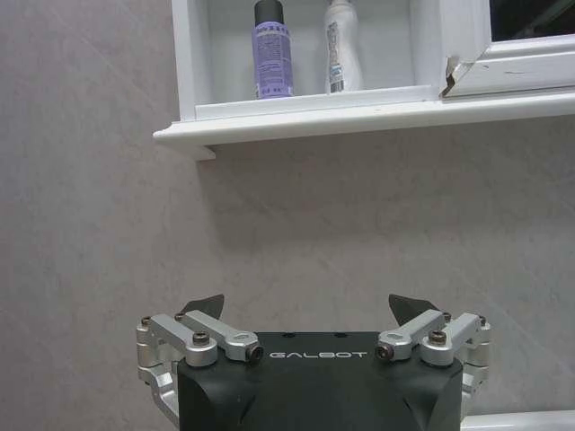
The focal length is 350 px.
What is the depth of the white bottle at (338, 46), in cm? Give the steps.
Actual size ≈ 3.5 cm
Edge pixels: (328, 47), (357, 46)
Size in pixels = √((357 - 328)² + (47 - 46)²) = 29 px
Distance = focal length · actual size / size in pixels = 350 · 3.5 / 29 = 42.2 cm
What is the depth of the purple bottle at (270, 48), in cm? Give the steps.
Actual size ≈ 4.1 cm
Edge pixels: (253, 50), (289, 47)
Size in pixels = √((289 - 253)² + (50 - 47)²) = 36 px
Distance = focal length · actual size / size in pixels = 350 · 4.1 / 36 = 39.9 cm
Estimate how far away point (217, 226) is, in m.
0.49
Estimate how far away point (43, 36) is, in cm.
50.1
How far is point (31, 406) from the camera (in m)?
0.51
